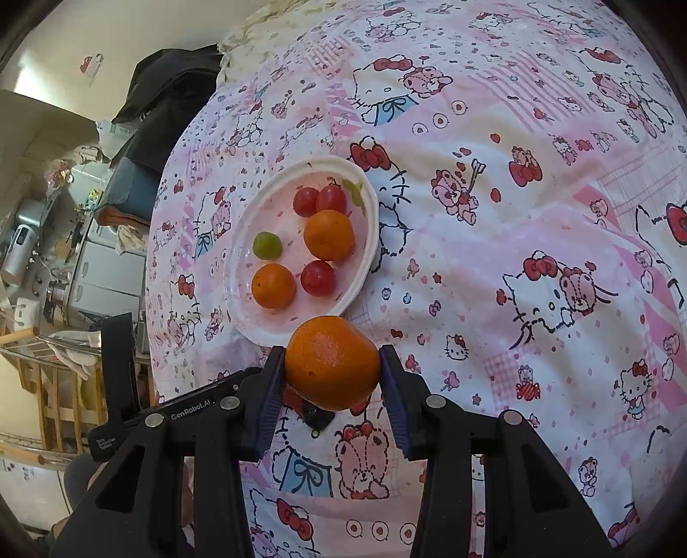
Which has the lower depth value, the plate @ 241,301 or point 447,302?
Point 447,302 is closest.
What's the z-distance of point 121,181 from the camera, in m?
I'd estimate 0.453m.
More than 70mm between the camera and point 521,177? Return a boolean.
true
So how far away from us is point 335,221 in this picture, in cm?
Its depth is about 21.1cm.
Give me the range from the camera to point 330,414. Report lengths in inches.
Roughly 7.7in.
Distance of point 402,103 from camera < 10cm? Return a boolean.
false
